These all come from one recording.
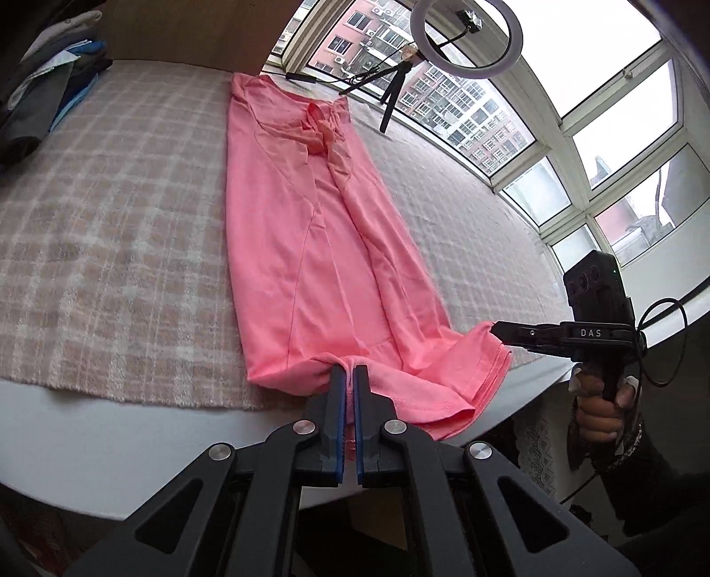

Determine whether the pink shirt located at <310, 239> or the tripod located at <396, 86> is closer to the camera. the pink shirt
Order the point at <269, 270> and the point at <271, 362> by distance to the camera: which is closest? the point at <271, 362>
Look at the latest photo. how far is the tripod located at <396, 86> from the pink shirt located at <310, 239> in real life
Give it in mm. 494 mm
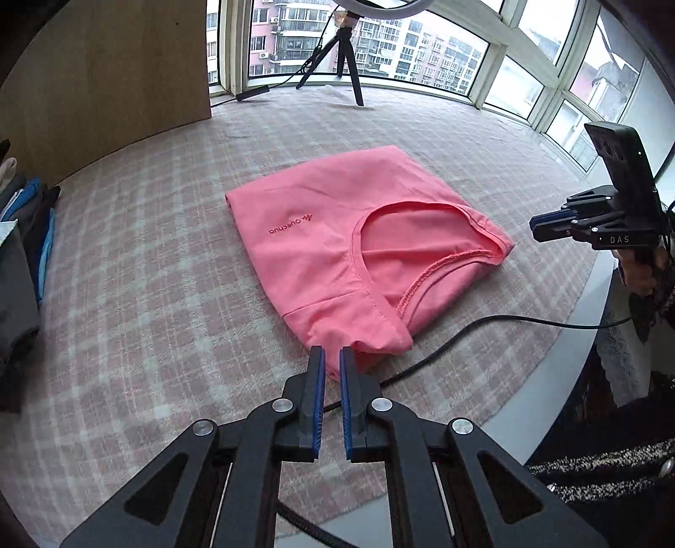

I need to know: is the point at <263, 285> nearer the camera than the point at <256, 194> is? yes
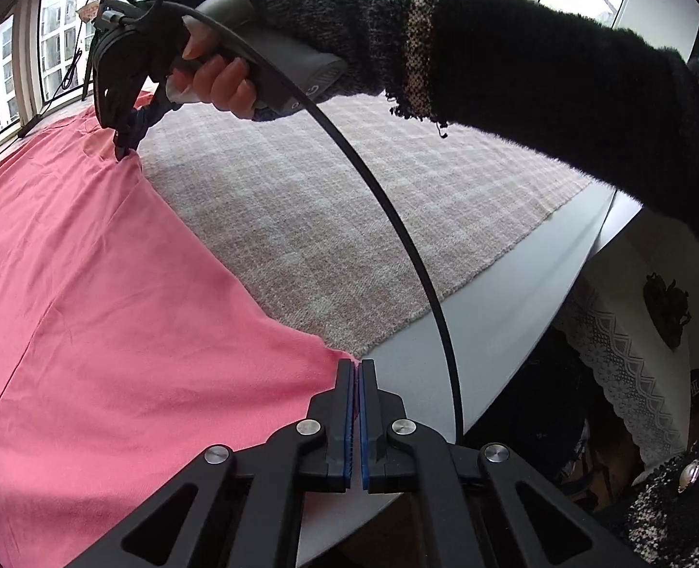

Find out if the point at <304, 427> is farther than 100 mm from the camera no
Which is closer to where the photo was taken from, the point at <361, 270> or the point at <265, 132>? the point at <361, 270>
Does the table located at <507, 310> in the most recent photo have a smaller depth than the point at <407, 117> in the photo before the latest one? yes
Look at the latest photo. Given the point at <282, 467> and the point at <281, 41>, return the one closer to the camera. the point at <282, 467>
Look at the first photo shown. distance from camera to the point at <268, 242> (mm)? 222 mm
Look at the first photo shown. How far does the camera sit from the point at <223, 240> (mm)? 211 mm
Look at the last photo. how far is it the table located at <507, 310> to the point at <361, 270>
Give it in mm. 109 mm
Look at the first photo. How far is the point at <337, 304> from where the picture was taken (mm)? 229 mm
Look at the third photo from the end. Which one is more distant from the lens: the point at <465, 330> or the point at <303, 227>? the point at <465, 330>
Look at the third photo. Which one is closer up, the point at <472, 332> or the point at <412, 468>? the point at <412, 468>
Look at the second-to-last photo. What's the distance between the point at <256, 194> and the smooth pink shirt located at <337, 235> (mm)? 98 mm
